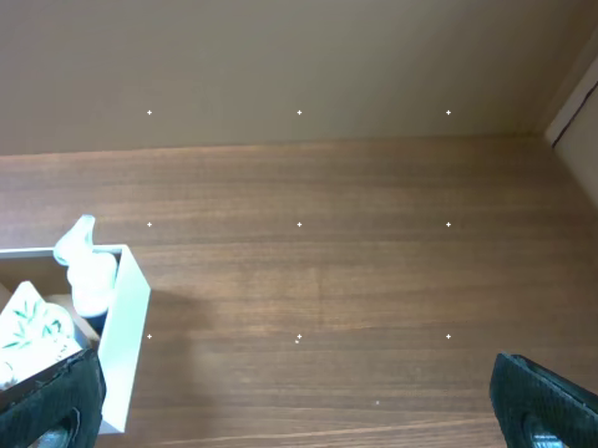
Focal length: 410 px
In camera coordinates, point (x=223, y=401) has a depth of 18 inches.
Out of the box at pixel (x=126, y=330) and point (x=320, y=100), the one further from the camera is point (x=320, y=100).
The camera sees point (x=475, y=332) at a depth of 21 inches.
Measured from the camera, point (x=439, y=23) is 24 inches away.
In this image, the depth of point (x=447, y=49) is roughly 25 inches.
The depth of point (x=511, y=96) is 28 inches.
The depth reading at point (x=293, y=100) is 27 inches.
